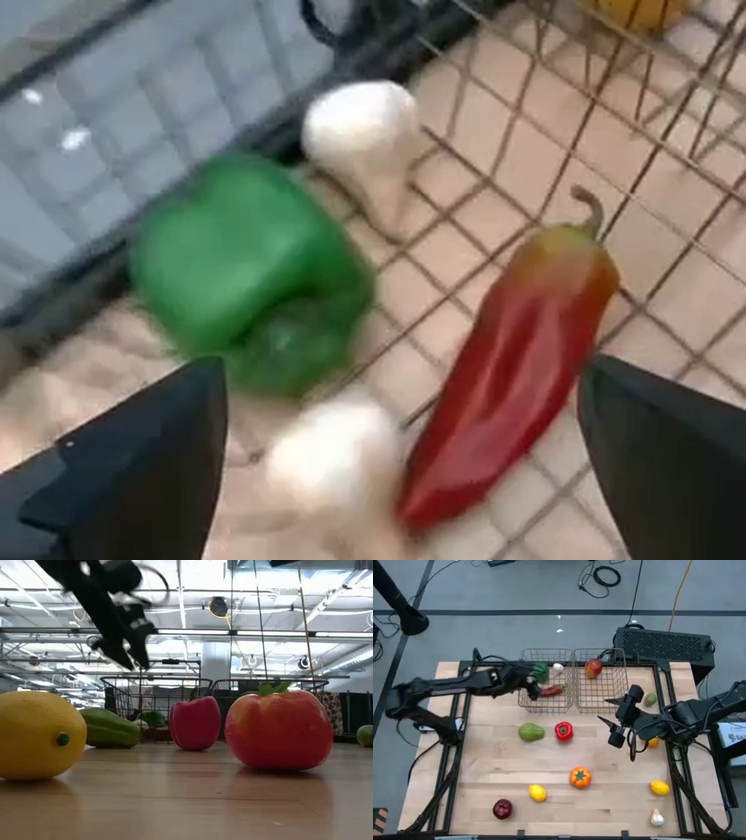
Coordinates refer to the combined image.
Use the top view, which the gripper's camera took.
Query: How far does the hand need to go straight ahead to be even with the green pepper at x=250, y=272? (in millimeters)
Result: about 115 mm
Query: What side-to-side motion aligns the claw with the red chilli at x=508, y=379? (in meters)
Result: right: 0.047 m
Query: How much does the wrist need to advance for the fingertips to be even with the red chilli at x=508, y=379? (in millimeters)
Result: about 119 mm
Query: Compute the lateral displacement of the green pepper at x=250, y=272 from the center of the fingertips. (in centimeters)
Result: left: 3.9 cm
